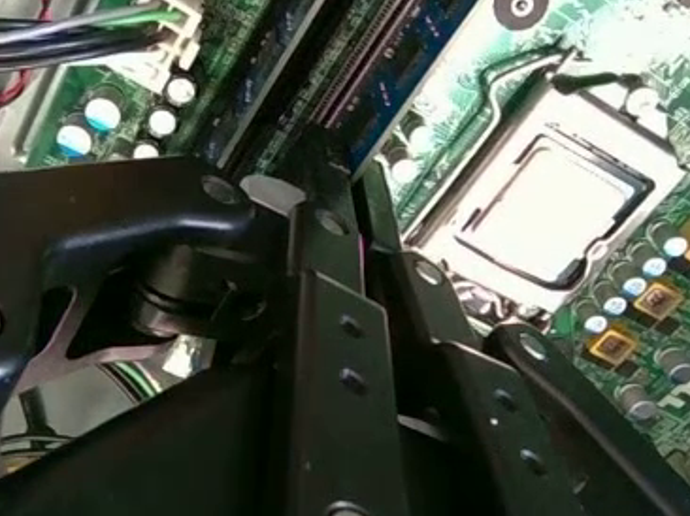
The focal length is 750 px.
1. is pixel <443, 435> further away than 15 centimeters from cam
no
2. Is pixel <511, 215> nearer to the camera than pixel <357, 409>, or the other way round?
pixel <357, 409>
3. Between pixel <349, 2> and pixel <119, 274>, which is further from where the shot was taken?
pixel <349, 2>
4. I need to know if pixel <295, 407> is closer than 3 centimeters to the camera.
no
